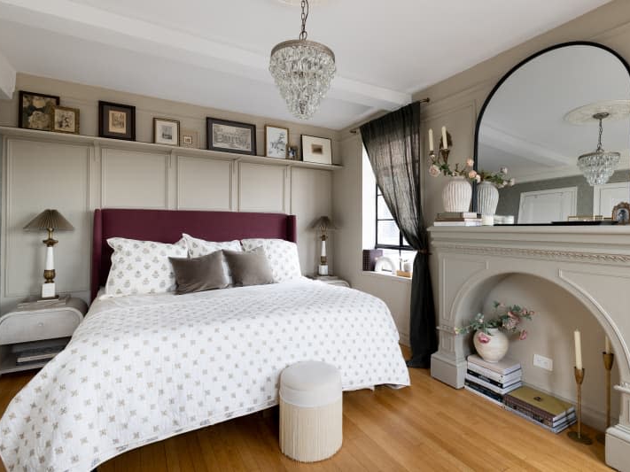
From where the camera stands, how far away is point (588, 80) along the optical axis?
2071 millimetres

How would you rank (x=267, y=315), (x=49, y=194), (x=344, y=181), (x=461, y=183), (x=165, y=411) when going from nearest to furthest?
(x=165, y=411) < (x=267, y=315) < (x=461, y=183) < (x=49, y=194) < (x=344, y=181)

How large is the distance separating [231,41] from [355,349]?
246 centimetres

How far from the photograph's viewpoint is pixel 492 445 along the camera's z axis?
6.25 feet

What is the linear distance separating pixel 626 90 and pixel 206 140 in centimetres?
362

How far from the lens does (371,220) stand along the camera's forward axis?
421 cm

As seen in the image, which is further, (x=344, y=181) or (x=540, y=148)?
(x=344, y=181)

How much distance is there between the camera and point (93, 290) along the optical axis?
3.23 meters

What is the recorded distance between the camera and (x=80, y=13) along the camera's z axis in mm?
2163

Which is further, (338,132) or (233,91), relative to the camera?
(338,132)

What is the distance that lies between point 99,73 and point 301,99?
2370 millimetres

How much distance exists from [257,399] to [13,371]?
7.55 ft

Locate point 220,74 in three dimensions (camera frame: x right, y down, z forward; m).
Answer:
(-0.85, -1.46, 3.07)

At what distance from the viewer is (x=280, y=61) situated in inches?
68.4

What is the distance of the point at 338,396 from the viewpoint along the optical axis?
1825 millimetres

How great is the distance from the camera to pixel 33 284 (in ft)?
10.4

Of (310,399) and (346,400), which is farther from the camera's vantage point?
(346,400)

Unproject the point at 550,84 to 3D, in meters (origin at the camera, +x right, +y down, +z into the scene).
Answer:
(1.64, -1.06, 2.27)

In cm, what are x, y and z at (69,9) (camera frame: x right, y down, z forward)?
(-151, -140, 213)

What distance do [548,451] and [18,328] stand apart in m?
3.78

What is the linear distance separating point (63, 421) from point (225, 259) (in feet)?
5.81

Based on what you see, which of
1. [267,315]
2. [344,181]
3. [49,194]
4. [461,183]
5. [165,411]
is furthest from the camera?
[344,181]

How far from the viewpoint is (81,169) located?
3.34m
